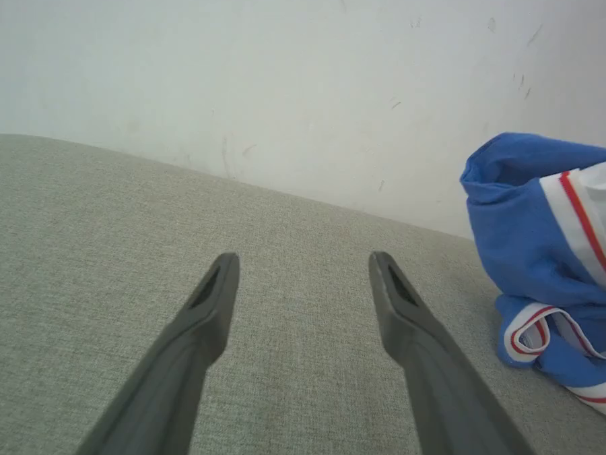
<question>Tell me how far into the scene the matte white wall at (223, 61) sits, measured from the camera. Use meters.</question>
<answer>0.475 metres</answer>
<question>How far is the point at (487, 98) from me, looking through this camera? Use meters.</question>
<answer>0.480 metres</answer>
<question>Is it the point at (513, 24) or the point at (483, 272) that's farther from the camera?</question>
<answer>the point at (513, 24)</answer>
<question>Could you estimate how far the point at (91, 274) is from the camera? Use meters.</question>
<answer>0.225 metres</answer>
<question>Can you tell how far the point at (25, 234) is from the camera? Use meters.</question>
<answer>0.246 metres</answer>
